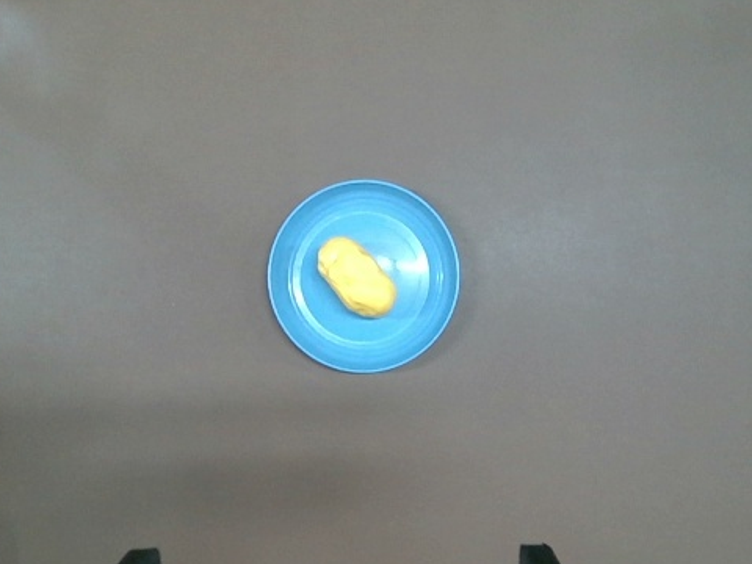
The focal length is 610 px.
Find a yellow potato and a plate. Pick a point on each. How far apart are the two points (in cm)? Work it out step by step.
Yellow potato: at (348, 267), depth ≈ 59.0 cm
Plate: at (372, 212), depth ≈ 63.2 cm
Offset in the image plane ≈ 6.6 cm
Depth offset = 63.2 - 59.0 = 4.2 cm
Distance = √(offset in the image plane² + depth offset²) = √(6.6² + 4.2²) = 7.8 cm
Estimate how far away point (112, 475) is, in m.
0.670
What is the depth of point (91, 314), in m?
0.662
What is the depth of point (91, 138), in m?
0.653
